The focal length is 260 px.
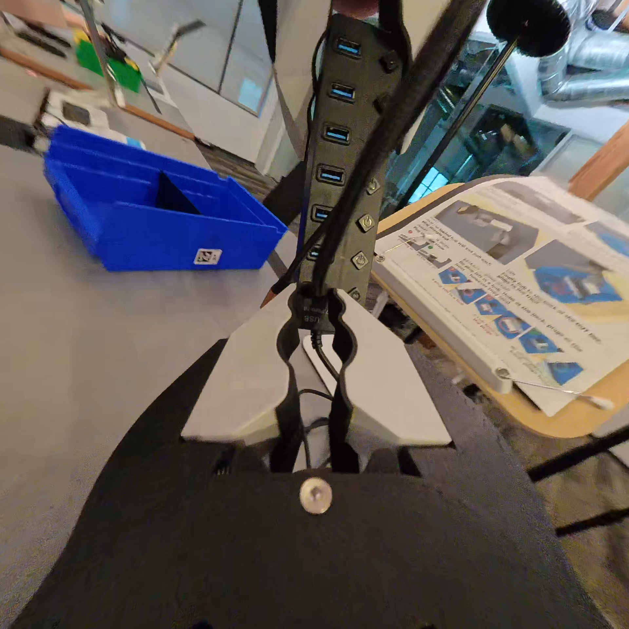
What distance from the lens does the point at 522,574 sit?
1.61 inches

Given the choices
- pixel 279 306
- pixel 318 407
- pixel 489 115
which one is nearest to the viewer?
pixel 279 306

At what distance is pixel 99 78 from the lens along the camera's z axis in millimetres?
1456

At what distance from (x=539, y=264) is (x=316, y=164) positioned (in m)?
0.33

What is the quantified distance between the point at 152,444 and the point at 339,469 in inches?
10.43

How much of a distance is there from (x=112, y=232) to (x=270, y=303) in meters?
0.30

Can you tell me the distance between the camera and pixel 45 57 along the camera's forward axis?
1250 mm

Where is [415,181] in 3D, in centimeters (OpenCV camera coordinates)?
(63.2, -83.2, 164.4)

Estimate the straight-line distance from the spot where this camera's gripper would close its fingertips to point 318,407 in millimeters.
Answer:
238

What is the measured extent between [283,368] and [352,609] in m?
0.05

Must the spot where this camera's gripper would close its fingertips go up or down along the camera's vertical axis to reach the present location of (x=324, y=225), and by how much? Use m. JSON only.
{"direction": "up", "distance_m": 0.033}

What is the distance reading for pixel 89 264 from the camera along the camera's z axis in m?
0.34

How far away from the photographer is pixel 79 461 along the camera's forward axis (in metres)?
0.19

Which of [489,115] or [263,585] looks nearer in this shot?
[263,585]

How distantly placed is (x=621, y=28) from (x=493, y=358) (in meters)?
4.09

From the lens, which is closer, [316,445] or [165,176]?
[316,445]

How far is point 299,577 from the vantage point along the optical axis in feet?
0.13

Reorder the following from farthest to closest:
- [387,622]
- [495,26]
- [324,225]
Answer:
[495,26], [324,225], [387,622]

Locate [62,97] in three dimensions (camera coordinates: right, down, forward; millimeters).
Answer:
(-1002, -864, 1049)

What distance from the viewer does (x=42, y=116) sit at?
2.820 feet

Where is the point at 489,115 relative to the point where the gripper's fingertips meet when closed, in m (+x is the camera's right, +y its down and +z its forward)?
(2.439, -2.759, 3.531)

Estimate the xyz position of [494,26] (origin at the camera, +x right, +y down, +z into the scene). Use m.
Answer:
(0.910, -1.458, 1.337)

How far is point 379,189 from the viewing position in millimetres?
155

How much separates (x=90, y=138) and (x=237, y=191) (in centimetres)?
24.0

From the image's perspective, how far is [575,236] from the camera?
33.9 cm

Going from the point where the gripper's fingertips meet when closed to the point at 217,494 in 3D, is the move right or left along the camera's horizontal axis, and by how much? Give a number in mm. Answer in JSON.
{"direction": "left", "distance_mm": 19}

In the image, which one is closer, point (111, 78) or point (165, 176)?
point (165, 176)
